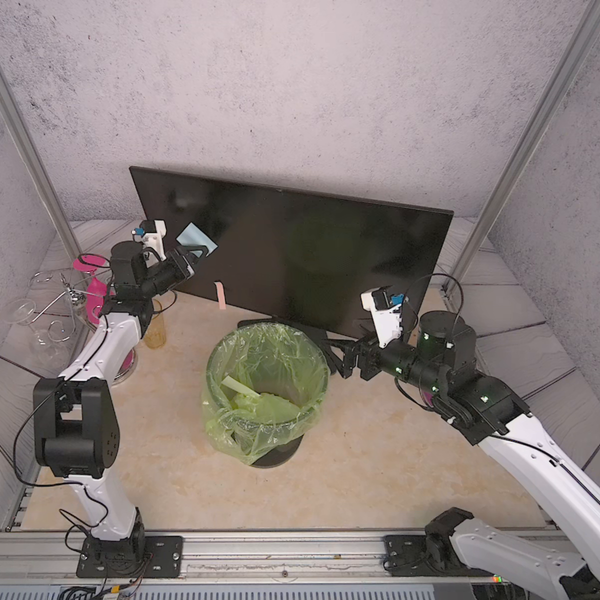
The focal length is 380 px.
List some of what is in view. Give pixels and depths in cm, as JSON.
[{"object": "small pink strip note", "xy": [221, 298], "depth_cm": 93.1}, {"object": "aluminium base rail", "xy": [174, 557], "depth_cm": 74.2}]
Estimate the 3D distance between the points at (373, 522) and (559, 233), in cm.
74.6
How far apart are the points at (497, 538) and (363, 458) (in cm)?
32.2
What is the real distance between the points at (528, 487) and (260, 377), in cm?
53.9
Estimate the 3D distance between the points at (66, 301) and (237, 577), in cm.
67.0
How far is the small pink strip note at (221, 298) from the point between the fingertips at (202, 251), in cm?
13.5
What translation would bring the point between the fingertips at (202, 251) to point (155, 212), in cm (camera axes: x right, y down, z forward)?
-10.6, -8.6, -0.5
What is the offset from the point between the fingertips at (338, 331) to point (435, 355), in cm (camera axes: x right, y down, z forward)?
9.1, 2.5, -17.7
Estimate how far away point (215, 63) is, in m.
0.793
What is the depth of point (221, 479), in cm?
85.0
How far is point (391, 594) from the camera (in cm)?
70.8
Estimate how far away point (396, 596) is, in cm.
70.7
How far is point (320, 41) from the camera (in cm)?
76.1
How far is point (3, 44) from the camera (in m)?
0.759
